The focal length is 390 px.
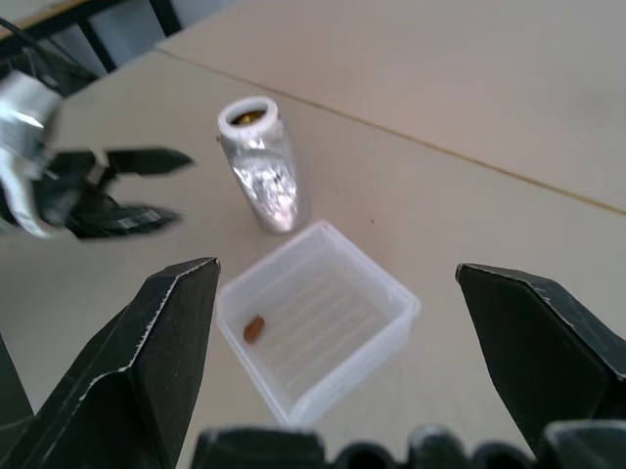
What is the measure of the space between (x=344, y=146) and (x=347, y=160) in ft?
0.078

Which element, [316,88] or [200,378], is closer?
[200,378]

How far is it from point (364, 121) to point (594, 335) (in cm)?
37.8

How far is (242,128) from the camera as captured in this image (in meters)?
0.283

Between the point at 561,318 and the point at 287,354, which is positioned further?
the point at 287,354

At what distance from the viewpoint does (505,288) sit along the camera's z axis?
0.081 m

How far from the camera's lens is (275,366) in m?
0.260

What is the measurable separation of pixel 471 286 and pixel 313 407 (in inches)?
6.56

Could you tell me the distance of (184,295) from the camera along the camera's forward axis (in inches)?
3.01

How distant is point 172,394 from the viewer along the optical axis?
0.227 ft

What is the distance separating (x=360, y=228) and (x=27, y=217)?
0.234 m

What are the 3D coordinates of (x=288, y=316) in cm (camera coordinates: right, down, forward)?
(-1.5, 6.0, 28.4)

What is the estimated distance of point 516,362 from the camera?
0.257 feet

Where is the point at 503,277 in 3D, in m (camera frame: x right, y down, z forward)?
(0.041, 0.009, 0.082)

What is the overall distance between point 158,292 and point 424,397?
20.2 centimetres

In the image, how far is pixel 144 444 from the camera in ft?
0.210

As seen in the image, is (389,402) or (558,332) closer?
(558,332)

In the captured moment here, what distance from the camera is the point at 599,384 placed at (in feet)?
0.195

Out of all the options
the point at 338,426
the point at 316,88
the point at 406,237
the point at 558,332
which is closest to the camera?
the point at 558,332

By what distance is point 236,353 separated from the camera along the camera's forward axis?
275 millimetres

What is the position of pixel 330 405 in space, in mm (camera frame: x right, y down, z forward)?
(13, 105, 236)

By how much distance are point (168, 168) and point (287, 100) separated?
0.678 feet

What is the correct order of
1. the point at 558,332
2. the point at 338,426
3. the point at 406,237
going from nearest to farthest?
the point at 558,332 < the point at 338,426 < the point at 406,237
